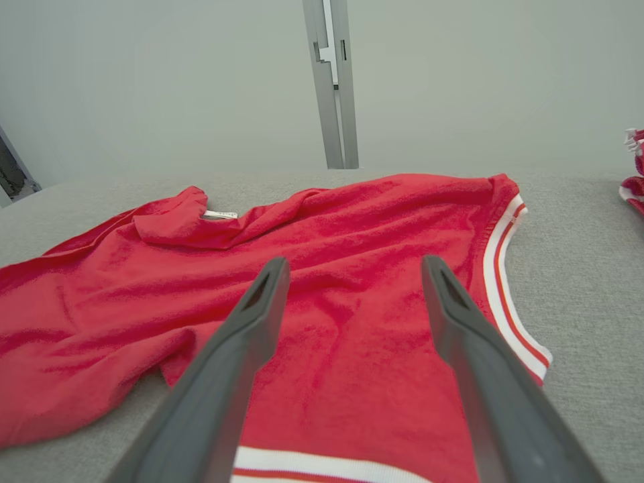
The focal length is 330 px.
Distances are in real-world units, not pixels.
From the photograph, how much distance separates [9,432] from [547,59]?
31.57 inches

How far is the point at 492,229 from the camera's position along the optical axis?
0.257m

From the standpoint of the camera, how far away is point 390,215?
10.80 inches

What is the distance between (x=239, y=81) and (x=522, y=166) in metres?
0.627

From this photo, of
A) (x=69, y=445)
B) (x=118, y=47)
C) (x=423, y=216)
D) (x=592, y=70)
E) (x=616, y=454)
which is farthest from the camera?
(x=118, y=47)

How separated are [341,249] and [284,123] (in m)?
0.565

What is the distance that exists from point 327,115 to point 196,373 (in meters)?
0.712

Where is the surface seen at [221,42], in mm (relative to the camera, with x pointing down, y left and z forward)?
(-410, 207, 683)

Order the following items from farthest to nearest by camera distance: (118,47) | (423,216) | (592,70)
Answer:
(118,47) → (592,70) → (423,216)

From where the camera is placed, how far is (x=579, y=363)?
0.177 m

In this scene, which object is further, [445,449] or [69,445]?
[69,445]

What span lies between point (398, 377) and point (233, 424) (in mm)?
132

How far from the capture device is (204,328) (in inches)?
7.62

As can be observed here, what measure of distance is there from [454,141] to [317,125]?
0.968ft

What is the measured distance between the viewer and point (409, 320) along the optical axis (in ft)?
0.652

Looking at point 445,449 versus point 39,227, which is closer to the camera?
point 445,449

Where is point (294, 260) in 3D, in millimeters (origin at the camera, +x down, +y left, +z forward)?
(15, 22, 260)

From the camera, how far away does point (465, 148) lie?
26.48 inches

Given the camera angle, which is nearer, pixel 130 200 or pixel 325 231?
pixel 325 231

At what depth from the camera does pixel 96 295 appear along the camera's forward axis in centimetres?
27.2

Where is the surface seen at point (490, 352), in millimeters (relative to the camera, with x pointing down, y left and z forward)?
(25, -37, 71)

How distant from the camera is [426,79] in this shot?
620 millimetres

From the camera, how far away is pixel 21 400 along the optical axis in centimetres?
19.3
